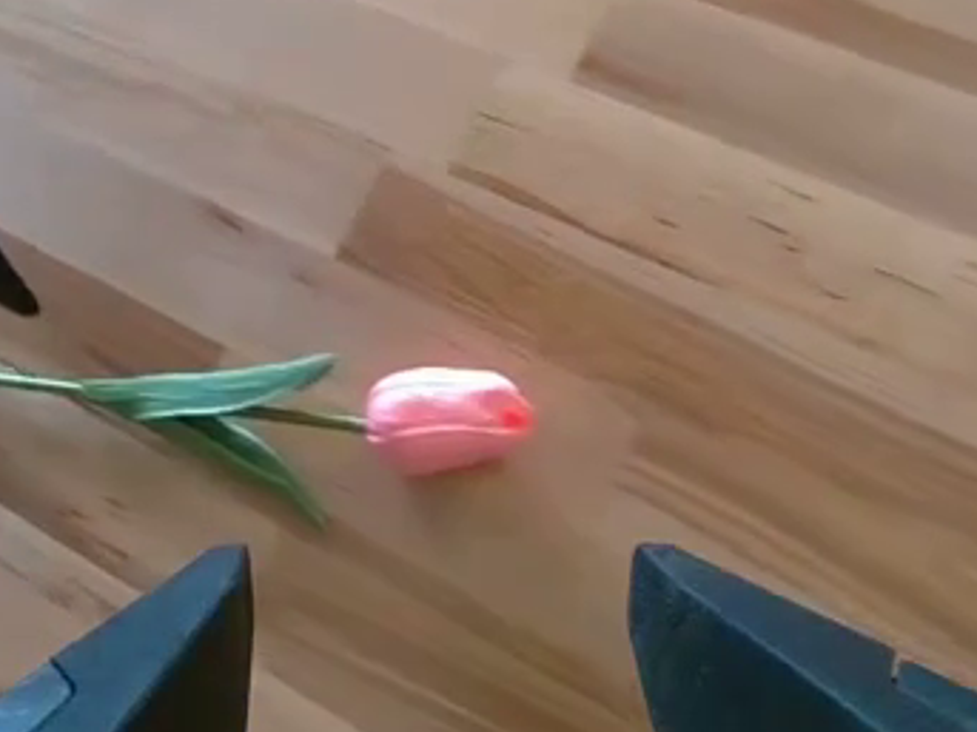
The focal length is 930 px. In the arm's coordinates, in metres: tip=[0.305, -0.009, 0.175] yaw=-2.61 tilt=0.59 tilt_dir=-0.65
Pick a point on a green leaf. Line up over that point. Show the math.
Green leaf: at (158, 397)
Where the gripper would land: (559, 589)
Gap right in the image ≈ -0.131 m
Gap up in the image ≈ 0.065 m
Image right, in the arm's axes = (cos(yaw), sin(yaw)) = (cos(-2.61), sin(-2.61)) = (-0.862, -0.507)
Image up, in the arm's axes = (-sin(yaw), cos(yaw)) = (0.507, -0.862)
Move = gap right × image right + gap up × image up = -0.131 × (-0.862, -0.507) + 0.065 × (0.507, -0.862) = (0.146, 0.010) m
Target = tip + move = (0.305, -0.009) + (0.146, 0.010) = (0.451, 0.001) m
Length of the move = √(0.146² + 0.010²) = 0.146 m
Already lined up (within 0.02 m)? 0.146 ≥ 0.02, so no
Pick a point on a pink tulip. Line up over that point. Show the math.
Pink tulip: at (448, 411)
Where the gripper would land: (559, 589)
Gap right in the image ≈ -0.029 m
Gap up in the image ≈ 0.052 m
Image right, in the arm's axes = (cos(yaw), sin(yaw)) = (cos(-2.61), sin(-2.61)) = (-0.862, -0.507)
Image up, in the arm's axes = (-sin(yaw), cos(yaw)) = (0.507, -0.862)
Move = gap right × image right + gap up × image up = -0.029 × (-0.862, -0.507) + 0.052 × (0.507, -0.862) = (0.051, -0.030) m
Target = tip + move = (0.305, -0.009) + (0.051, -0.030) = (0.356, -0.039) m
Length of the move = √(0.051² + (-0.030)²) = 0.059 m
Already lined up (within 0.02 m)? 0.059 ≥ 0.02, so no
